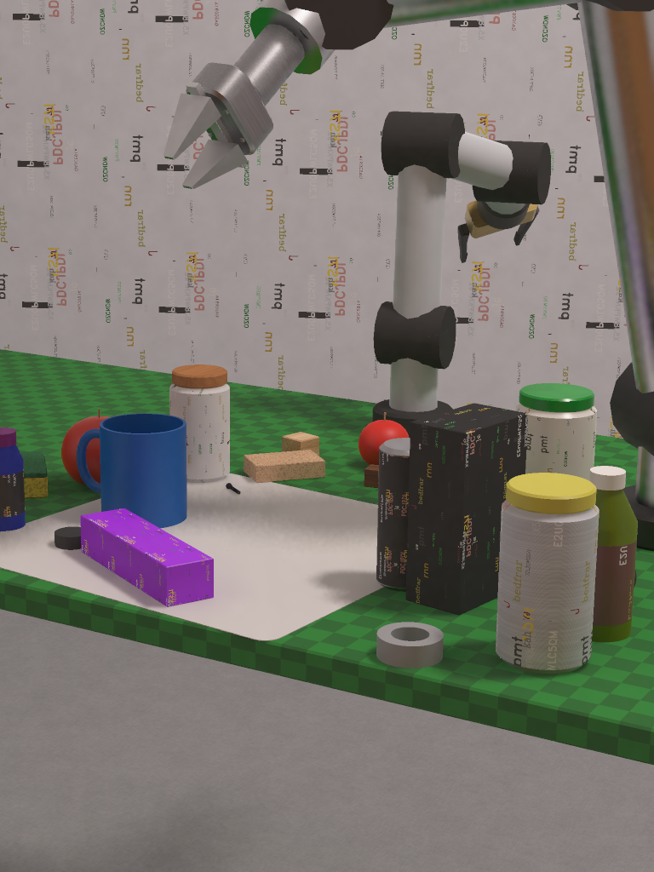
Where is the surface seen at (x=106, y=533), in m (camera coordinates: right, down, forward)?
(-0.207, 0.092, 1.569)

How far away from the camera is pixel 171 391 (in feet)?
6.076

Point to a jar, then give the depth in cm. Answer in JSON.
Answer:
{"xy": [559, 428], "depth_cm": 178.5}

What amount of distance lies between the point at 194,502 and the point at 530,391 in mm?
384

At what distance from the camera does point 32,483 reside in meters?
1.794

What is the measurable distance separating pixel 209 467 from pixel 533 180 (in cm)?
55.8

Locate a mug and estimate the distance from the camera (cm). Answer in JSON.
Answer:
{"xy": [140, 466], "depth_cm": 168.1}

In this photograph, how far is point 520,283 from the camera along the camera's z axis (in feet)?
13.548

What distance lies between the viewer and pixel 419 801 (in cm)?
316.6

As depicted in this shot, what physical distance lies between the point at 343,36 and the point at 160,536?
1.620 ft

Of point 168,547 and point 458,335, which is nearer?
point 168,547

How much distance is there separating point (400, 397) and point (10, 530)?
22.53 inches

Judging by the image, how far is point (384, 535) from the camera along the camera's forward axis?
59.91 inches

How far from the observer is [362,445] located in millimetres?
1920

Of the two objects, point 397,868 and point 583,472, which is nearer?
point 583,472

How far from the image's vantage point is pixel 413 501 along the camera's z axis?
148.2 cm

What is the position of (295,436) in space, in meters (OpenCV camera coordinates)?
(-0.037, 0.001, 1.950)

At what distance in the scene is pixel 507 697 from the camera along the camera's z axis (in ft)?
4.278

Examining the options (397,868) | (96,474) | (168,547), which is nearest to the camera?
(168,547)
